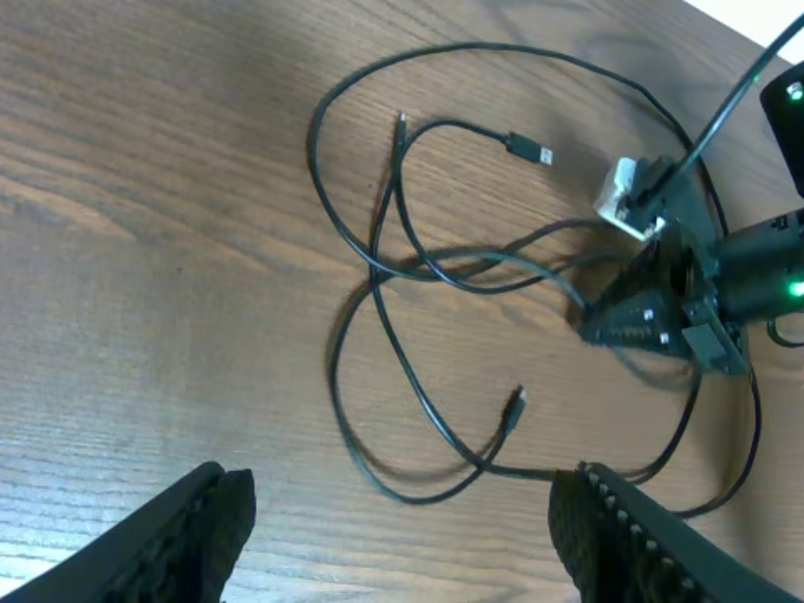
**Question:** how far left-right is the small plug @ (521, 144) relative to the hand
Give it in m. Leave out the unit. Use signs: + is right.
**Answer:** 0.089

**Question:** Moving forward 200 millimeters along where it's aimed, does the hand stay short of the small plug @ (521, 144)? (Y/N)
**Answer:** Y

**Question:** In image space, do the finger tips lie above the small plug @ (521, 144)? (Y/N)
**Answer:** N

